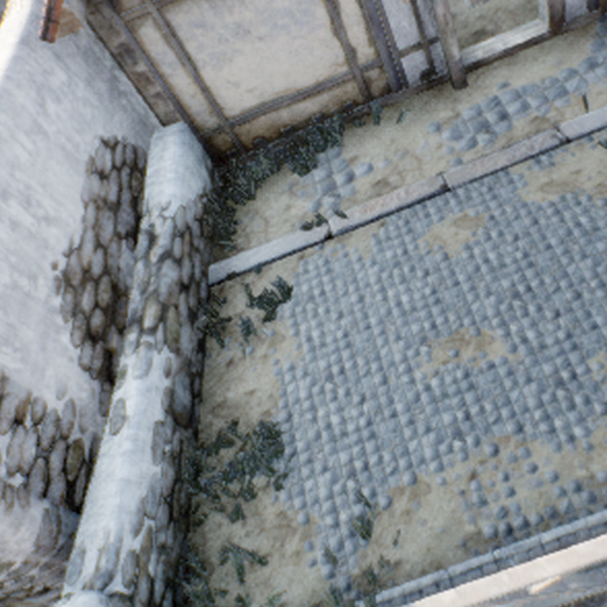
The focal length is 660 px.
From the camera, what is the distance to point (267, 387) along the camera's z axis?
6.87 metres

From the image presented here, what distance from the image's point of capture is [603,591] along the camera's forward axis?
4828 millimetres

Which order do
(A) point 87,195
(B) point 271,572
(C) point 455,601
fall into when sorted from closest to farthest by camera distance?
1. (C) point 455,601
2. (B) point 271,572
3. (A) point 87,195

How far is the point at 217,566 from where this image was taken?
6105 millimetres

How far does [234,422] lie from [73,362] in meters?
1.59

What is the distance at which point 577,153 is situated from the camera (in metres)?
6.89

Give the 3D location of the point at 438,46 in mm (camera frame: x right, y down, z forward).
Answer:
(1712, -3244, 7872)

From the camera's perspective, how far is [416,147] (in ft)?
25.8

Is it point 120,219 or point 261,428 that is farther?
point 120,219

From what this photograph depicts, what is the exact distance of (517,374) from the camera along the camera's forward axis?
232 inches

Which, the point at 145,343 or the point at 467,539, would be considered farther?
the point at 145,343

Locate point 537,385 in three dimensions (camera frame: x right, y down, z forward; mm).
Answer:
(2099, 705, 5776)

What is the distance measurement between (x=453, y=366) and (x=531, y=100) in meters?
3.60

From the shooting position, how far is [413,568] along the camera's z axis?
5.44 metres

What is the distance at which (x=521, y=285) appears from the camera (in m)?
6.33

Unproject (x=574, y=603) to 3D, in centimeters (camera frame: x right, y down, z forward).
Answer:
(199, 216, 487)

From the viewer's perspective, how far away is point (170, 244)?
23.7 feet

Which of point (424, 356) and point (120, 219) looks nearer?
point (424, 356)

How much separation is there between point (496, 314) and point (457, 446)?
1.34 metres

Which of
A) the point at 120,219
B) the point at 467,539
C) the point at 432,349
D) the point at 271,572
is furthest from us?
the point at 120,219

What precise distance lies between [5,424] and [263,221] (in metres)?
3.83

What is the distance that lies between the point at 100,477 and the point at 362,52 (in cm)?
544

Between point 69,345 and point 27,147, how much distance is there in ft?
5.97
